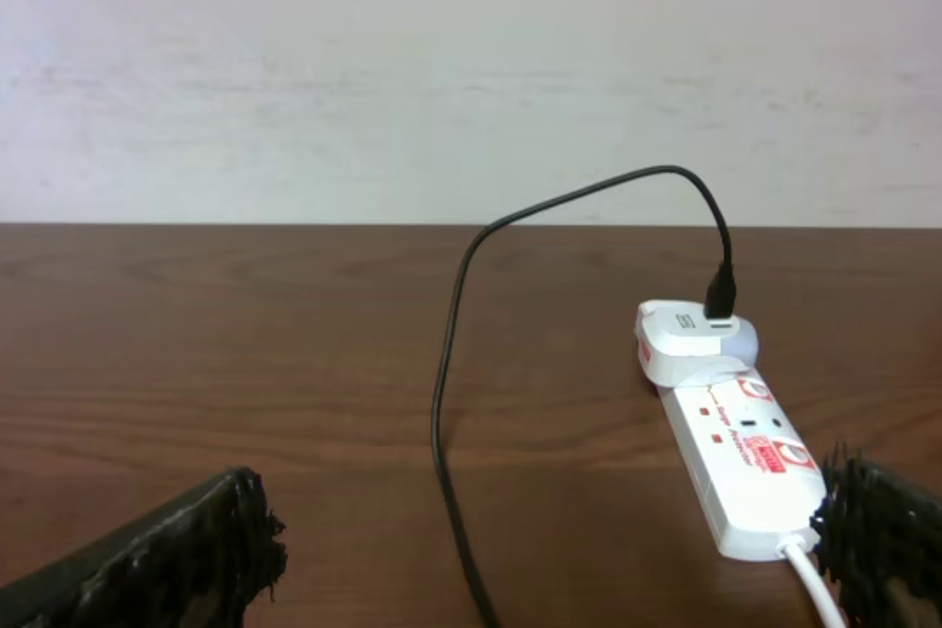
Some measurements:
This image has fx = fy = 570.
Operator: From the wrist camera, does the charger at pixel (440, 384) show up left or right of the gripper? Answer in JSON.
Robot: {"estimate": "left"}
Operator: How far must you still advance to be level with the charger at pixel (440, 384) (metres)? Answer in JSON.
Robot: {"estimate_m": 0.246}
